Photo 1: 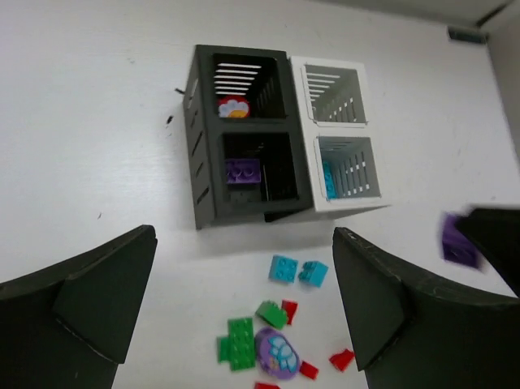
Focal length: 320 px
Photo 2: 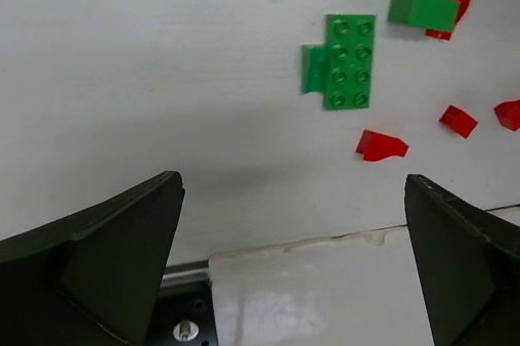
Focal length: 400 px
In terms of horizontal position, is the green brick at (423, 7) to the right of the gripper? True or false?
true

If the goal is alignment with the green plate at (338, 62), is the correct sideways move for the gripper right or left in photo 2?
right

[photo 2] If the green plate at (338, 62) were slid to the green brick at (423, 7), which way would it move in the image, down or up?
up

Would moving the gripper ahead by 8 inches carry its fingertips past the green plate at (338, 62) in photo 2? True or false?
true

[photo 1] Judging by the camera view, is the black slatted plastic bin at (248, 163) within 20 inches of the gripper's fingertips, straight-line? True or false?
true

